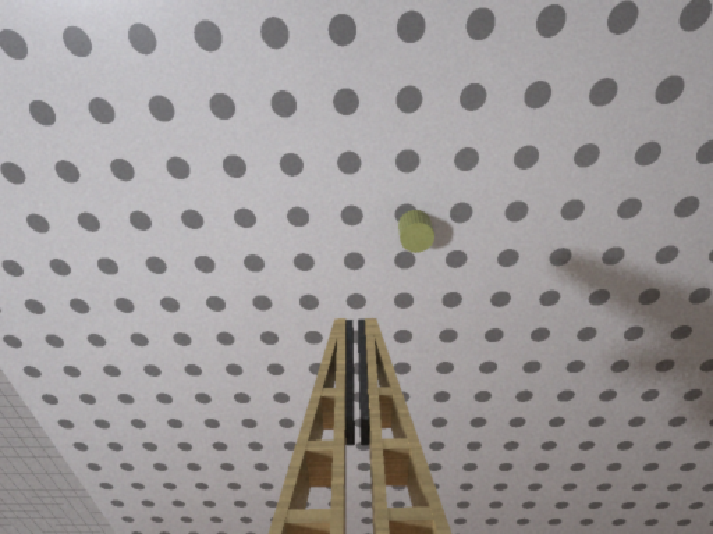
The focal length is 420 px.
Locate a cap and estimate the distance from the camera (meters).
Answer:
[415, 231], 0.201 meters

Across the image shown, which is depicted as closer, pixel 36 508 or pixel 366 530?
pixel 366 530

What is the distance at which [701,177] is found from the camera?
0.198 meters

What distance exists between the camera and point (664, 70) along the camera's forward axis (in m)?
0.173

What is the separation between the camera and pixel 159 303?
0.247 meters

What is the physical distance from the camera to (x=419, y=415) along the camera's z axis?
295 millimetres

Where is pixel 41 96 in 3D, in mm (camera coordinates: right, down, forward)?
(-138, -75, 185)

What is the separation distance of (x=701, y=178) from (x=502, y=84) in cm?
10.8

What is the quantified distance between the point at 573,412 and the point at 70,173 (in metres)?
0.333

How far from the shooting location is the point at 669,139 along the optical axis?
0.189 metres

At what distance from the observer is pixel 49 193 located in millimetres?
210

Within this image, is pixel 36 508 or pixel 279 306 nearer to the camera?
pixel 279 306

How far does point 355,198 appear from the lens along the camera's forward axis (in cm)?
20.8

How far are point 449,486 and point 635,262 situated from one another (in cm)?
22.8

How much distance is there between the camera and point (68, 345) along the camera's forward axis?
26.7 centimetres

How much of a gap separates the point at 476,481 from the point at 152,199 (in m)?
0.313

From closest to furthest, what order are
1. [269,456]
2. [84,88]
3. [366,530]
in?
1. [84,88]
2. [269,456]
3. [366,530]

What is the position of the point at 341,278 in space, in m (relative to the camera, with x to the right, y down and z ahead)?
(-0.008, 0.007, 0.234)
